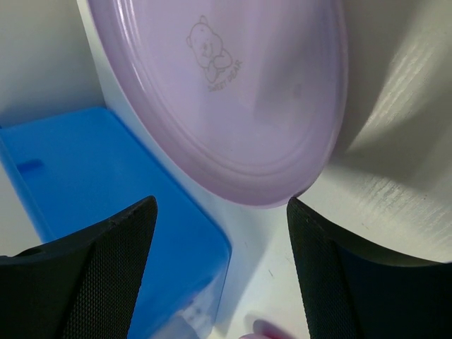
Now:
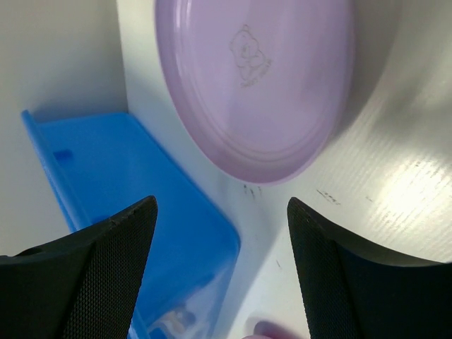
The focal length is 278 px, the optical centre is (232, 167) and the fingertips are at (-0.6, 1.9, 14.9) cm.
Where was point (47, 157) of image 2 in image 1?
[10, 169]
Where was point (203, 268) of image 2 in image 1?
[199, 272]
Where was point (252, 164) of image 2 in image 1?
[232, 176]
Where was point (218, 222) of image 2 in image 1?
[207, 228]
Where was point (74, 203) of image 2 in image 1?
[41, 223]
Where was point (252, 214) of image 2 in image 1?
[240, 222]
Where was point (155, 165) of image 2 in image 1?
[138, 167]
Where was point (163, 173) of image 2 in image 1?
[147, 176]
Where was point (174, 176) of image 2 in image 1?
[159, 180]
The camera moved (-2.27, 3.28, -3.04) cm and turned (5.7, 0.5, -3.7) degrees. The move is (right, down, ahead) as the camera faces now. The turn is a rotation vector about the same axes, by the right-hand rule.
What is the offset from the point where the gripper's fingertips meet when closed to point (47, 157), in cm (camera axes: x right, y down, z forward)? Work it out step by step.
Same point in image 1: (10, 169)
Lens distortion: small
Corrected for the turn = (10, 169) rotated by (-5.7, -0.5, 3.7) degrees = (5, 182)
Disparity in x = 5 - 47 = -42 px
Pixels from centre = 5 - 232 = -227 px
Depth = (focal length × move right - pixels from centre × move ahead) / disparity = (278 × (-2.27) - (-227) × (-3.04)) / (-42) = (-631.06 - 690.08) / (-42) = -1321.14 / (-42) = 31.5 cm
Right of the camera ≈ -21.2 cm
Down from the camera ≈ -1.2 cm
From the fingertips = (right, down, depth) - fingertips = (-21.2, -1.2, 31.5) - (-0.6, 1.9, 14.9) = (-20.6, -3.1, 16.6) cm
Is that point where the fingertips would close? no
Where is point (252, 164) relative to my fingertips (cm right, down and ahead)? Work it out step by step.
Same point in image 1: (232, 176)
Lens distortion: small
Corrected for the turn = (232, 176) rotated by (-5.7, -0.5, 3.7) degrees = (228, 204)
Disparity in y = 204 - 164 = 40 px
Pixels from centre = 204 - 167 = 37 px
Depth = (focal length × move down - pixels from centre × move ahead) / disparity = (278 × 3.28 - 37 × (-3.04)) / 40 = (911.84 - (-112.48)) / 40 = 1024.32 / 40 = 25.6 cm
Right of the camera = (x - centre x) × depth / focal length = (252 - 232) × 25.6 / 278 = 1.8 cm
Down from the camera = (y - centre y) × depth / focal length = (164 - 167) × 25.6 / 278 = -0.3 cm
From the fingertips = (right, down, depth) - fingertips = (1.8, -0.3, 25.6) - (-0.6, 1.9, 14.9) = (2.4, -2.2, 10.7) cm
Is that point where the fingertips would close? no
